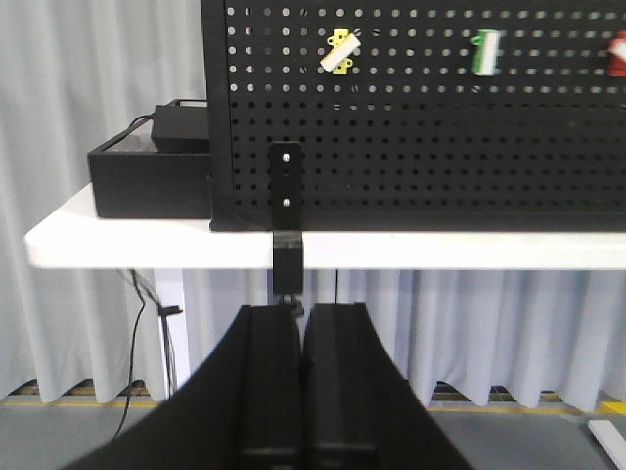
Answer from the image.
Prompt: What distance is the spot at pixel (413,314) from the camera at?
Response: Estimated at 1.342 meters.

Prompt: What depth does the camera see the spot at pixel (126,34) at?
Response: Approximately 1.120 meters.

Prompt: How much distance lies between the spot at pixel (413,314) and the spot at pixel (279,21), point to point?
Response: I get 1.073 meters.

Prompt: What is the distance between the camera and the spot at pixel (406,307)?
Response: Depth: 1.340 meters.

Prompt: How far does the spot at pixel (456,354) lie from the point of view of this shot?
Response: It's roughly 1.409 meters from the lens.

Prompt: Guess how far the spot at pixel (275,214) is from the lens.
Response: Approximately 0.484 meters.

Prompt: If I'm looking through this camera, how far away is the spot at pixel (494,83)?
Response: It's 0.450 meters away.

Prompt: I'd like the distance from the camera to the spot at pixel (279,21).
Response: 0.426 meters from the camera.

